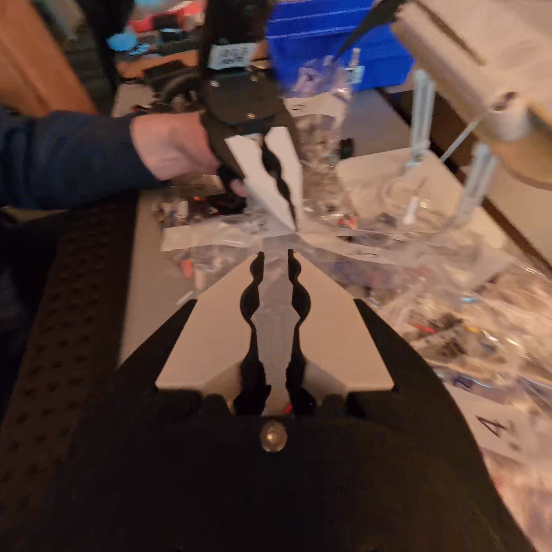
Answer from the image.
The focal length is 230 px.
How far does the spot at (351, 394) lie from the point of view of this shot?
Answer: roughly 6.2 centimetres
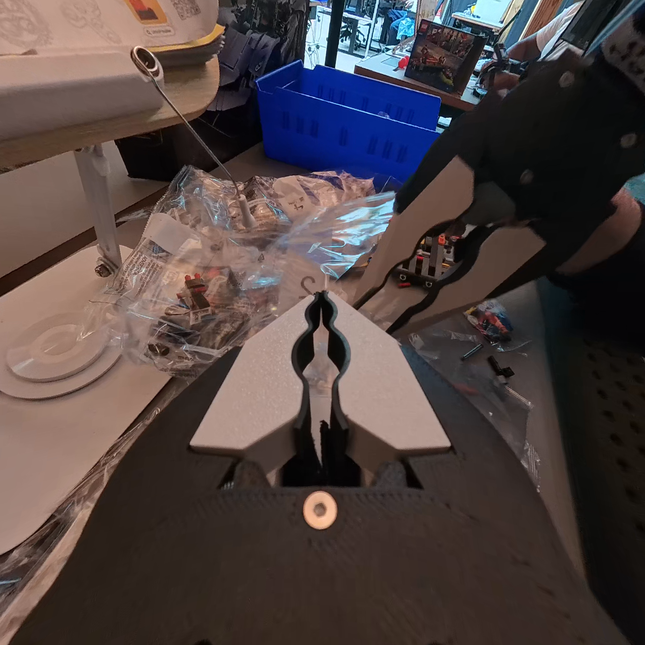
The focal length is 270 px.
How far does the spot at (619, 546) lie from the point of view of this shot?
Answer: roughly 18.0 centimetres
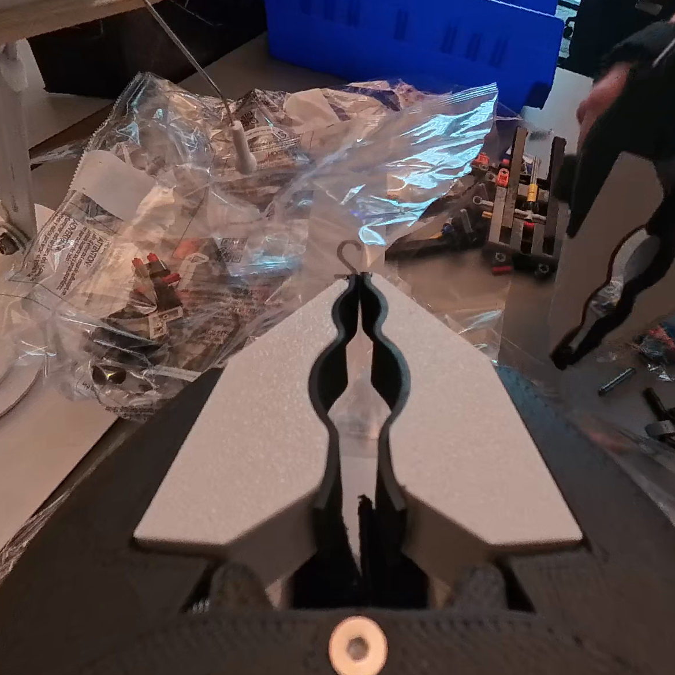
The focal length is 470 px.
How far does the spot at (674, 476) lie from the point of view of this shot?
Answer: roughly 24.6 centimetres
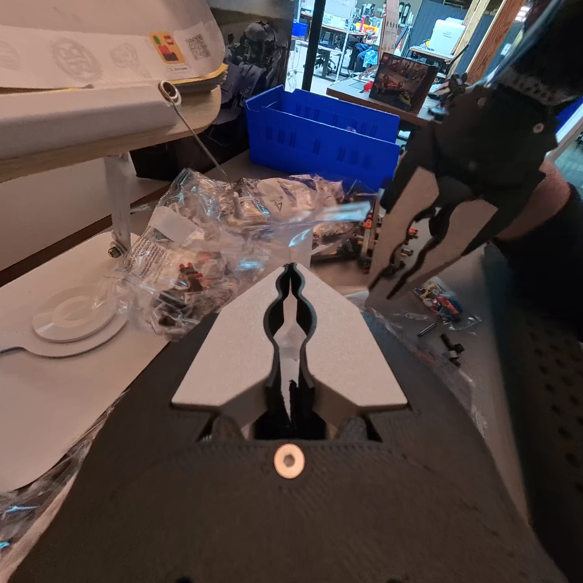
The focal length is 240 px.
How far does the spot at (385, 87) lie from the point of view of this shot?
Answer: roughly 135.4 centimetres
